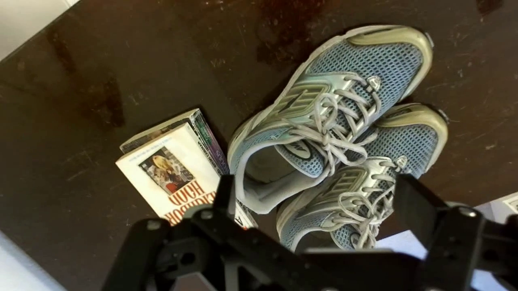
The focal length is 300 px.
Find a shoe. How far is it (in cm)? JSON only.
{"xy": [366, 69], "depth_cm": 29.6}
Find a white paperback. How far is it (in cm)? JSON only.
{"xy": [166, 168], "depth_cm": 36.9}
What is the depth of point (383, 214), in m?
0.332
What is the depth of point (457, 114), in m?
0.372
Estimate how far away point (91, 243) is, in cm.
51.0
